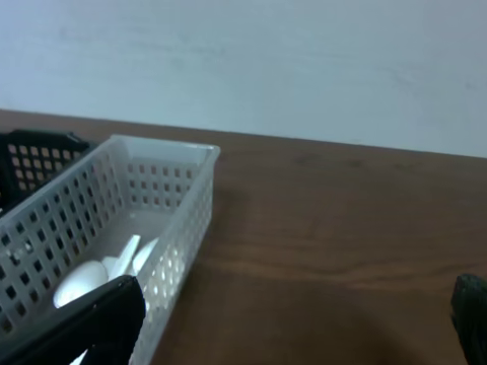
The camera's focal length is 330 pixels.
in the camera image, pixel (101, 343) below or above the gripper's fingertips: Below
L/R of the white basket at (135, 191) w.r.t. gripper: Left
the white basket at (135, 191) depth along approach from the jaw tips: 27cm
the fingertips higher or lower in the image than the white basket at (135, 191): Lower
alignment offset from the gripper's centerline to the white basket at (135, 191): Left by 18cm and down by 10cm
